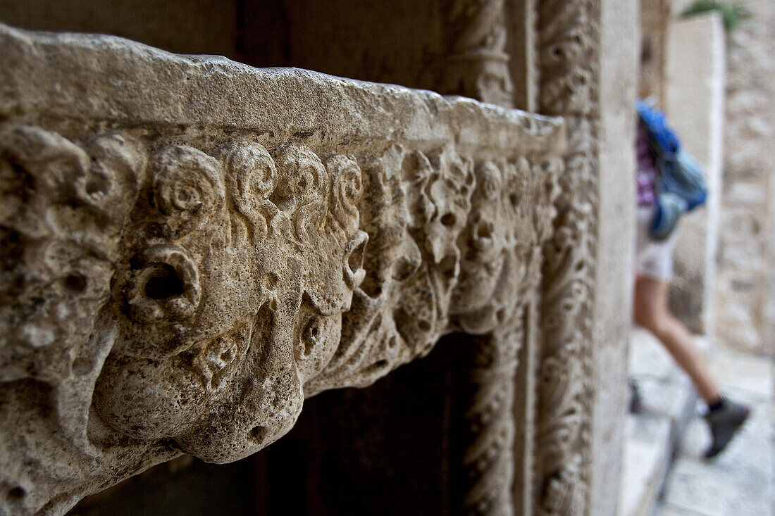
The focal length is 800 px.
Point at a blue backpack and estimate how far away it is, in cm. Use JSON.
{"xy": [673, 172], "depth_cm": 290.0}
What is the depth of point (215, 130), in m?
1.38
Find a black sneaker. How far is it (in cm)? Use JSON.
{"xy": [725, 425], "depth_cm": 324.2}
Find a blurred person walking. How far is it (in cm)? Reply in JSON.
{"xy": [658, 286], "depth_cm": 316.2}
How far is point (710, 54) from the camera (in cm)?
460.2
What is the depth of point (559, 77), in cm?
196.9
